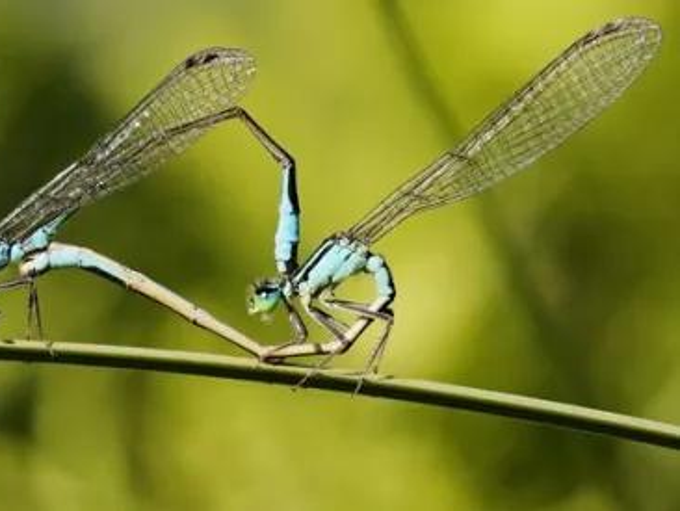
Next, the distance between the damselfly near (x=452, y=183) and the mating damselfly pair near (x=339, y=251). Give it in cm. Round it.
1
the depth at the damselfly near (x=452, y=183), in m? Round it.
0.11
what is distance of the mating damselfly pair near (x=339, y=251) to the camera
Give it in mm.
103
